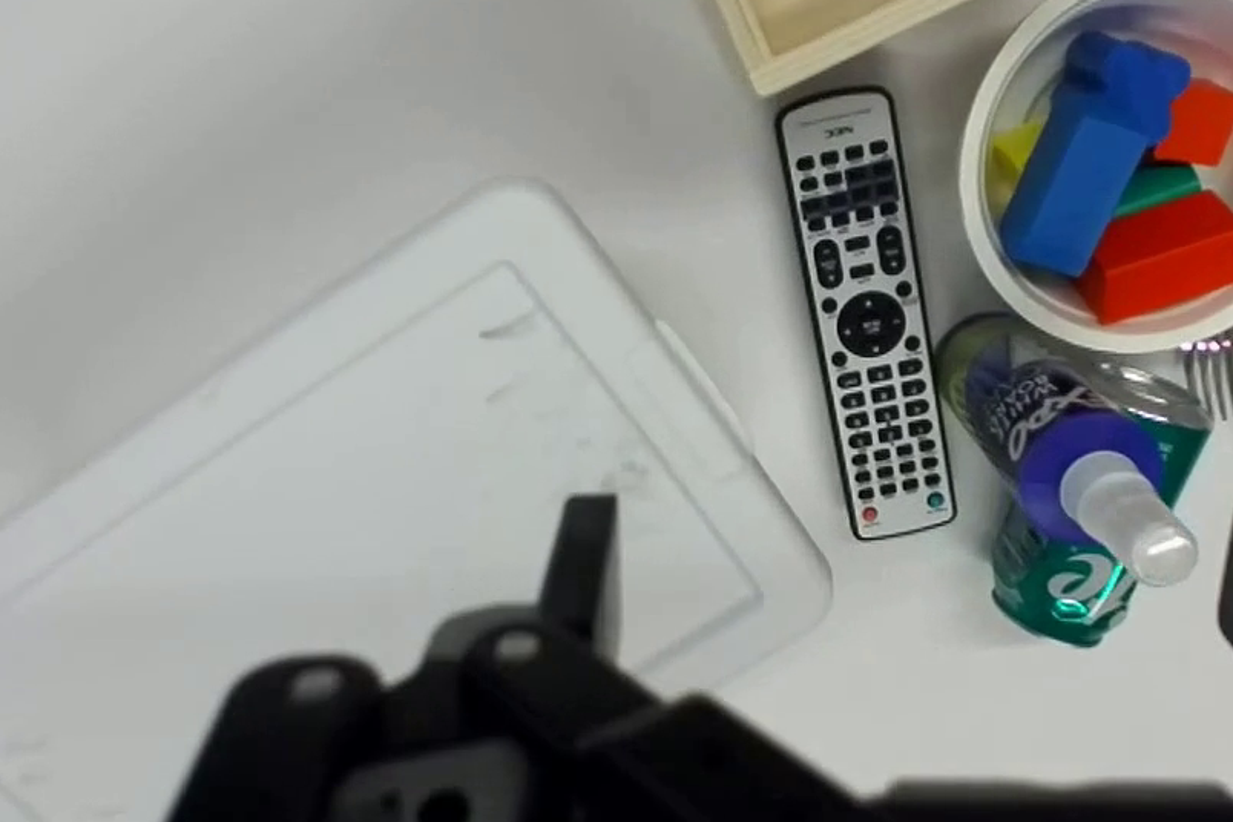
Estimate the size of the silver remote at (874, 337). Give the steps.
Real size ≈ 20.6 cm
Endpoints: (831, 93), (909, 531)
Size in the image = √((909 − 831)² + (531 − 93)²) = 445 px
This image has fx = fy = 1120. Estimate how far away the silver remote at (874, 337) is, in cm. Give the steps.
Distance from the camera = focal length × real size / size in the image = 1120 × 20.6 / 445 = 51.8 cm
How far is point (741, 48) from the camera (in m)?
0.35
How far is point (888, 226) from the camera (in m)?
0.49
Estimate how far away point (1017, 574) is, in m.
0.54
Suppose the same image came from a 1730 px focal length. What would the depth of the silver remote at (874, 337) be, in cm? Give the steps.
Distance from the camera = focal length × real size / size in the image = 1730 × 20.6 / 445 = 80.1 cm
